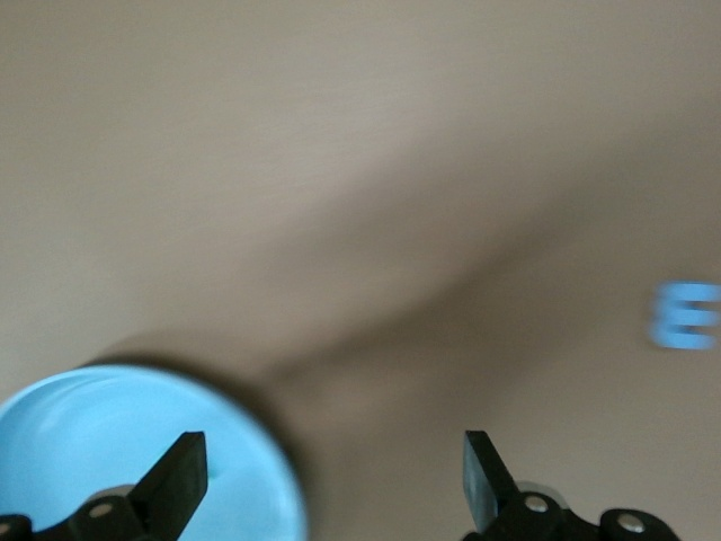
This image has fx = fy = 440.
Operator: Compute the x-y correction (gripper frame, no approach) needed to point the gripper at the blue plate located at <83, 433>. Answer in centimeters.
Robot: The in-plane displacement from the gripper axis to the blue plate located at <83, 433> amounts to 16.2 centimeters left and 4.4 centimeters down.
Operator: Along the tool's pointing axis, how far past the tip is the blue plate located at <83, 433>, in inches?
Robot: 3.9 inches from the fingertips.
